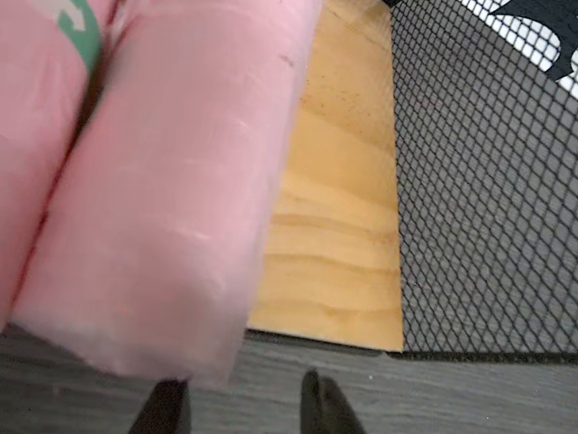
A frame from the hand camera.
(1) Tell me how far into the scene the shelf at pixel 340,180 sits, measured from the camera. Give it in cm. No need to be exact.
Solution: 17 cm
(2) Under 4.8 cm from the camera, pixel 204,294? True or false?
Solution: false
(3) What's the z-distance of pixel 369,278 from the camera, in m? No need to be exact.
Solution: 0.17 m
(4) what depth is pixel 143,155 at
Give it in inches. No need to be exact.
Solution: 3 in
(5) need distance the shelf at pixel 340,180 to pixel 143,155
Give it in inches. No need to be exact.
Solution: 4 in
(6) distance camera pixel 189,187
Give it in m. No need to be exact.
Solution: 0.08 m
